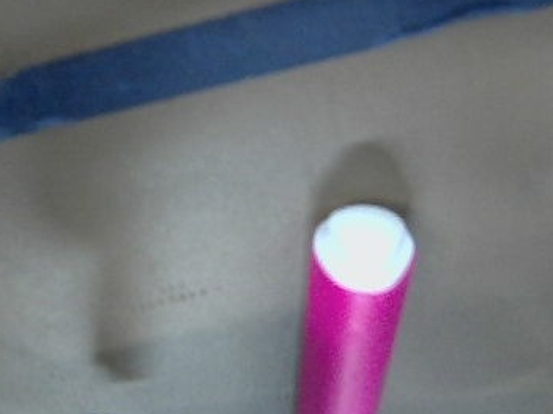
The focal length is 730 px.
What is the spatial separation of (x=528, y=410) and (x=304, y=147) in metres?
0.09

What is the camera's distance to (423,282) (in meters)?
0.13

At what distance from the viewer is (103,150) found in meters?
0.11

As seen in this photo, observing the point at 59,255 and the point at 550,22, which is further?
the point at 59,255

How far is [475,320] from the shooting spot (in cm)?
13.4

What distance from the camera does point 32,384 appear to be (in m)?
0.15

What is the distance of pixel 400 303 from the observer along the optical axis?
0.12 metres

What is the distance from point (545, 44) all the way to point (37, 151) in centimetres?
7.2

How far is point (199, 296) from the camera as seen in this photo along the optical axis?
129mm

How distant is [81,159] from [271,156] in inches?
1.10

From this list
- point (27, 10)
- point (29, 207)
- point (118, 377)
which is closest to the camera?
point (27, 10)

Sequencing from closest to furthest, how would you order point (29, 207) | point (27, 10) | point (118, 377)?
point (27, 10) → point (29, 207) → point (118, 377)

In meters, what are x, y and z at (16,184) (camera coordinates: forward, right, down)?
(0.110, -0.039, -0.003)

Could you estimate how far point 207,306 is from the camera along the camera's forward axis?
0.13 m

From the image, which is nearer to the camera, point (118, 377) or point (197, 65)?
point (197, 65)

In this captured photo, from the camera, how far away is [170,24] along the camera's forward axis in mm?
92

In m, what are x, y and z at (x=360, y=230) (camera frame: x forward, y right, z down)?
(0.108, 0.012, 0.003)

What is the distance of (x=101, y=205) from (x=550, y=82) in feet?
0.22

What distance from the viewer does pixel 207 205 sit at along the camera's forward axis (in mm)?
114

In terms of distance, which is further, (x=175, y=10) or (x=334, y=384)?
(x=334, y=384)

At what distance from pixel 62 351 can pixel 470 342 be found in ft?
0.25

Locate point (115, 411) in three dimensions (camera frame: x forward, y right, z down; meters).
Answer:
(0.153, -0.033, 0.042)
